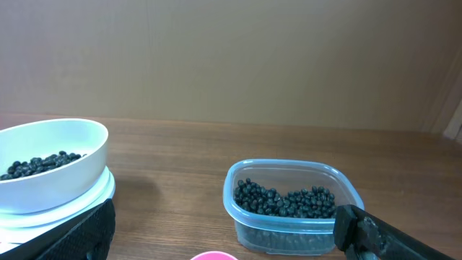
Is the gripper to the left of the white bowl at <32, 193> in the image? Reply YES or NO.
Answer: NO
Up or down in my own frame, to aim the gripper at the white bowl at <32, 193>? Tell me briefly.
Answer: Shift down.
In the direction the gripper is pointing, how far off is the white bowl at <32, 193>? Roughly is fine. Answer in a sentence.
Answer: The approach-axis offset between the TCP and the white bowl at <32, 193> is 13cm.
